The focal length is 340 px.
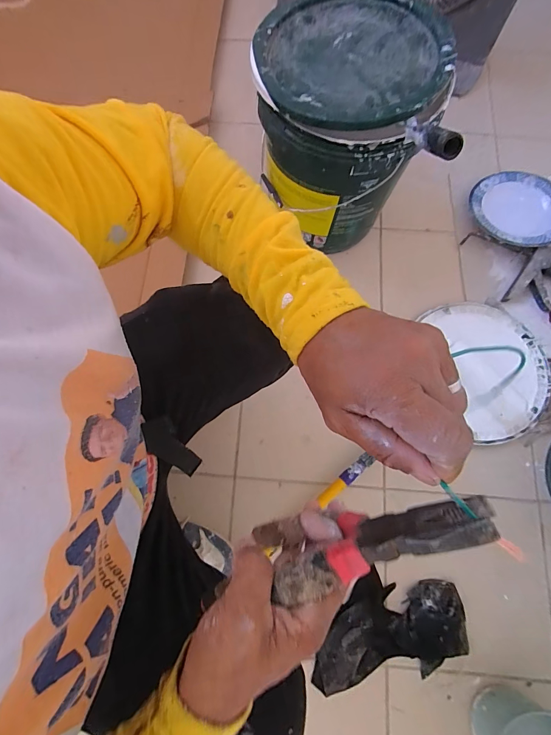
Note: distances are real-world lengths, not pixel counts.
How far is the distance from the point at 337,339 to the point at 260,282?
0.07m

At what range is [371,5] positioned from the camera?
594 mm

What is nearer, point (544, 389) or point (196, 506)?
point (196, 506)

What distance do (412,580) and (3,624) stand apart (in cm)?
71.4

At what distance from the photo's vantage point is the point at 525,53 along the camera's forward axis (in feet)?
3.70

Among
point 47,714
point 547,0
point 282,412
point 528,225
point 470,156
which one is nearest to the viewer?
point 47,714

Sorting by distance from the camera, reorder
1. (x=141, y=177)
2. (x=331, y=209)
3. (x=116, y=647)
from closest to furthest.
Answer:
(x=141, y=177)
(x=116, y=647)
(x=331, y=209)

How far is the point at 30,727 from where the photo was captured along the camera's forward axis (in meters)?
0.17

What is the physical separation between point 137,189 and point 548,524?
891 mm

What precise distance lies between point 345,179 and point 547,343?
0.60 metres

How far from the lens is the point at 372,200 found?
68.2cm

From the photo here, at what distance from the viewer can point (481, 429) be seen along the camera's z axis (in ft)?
2.45

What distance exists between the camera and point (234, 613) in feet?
0.62

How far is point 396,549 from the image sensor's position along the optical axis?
19.8 cm

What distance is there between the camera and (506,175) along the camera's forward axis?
3.023ft

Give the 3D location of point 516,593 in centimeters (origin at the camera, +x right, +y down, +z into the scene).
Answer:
(45.6, 43.1, 67.7)

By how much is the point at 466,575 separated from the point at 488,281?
0.65 metres

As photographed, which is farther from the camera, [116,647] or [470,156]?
[470,156]

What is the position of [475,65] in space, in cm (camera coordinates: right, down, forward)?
(55.7, -85.1, 100.3)

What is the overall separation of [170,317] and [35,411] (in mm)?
263

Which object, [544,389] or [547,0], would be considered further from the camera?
[547,0]

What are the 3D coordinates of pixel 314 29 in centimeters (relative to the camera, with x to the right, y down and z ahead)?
(6.2, -56.4, 57.7)

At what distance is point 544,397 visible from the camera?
2.512 feet
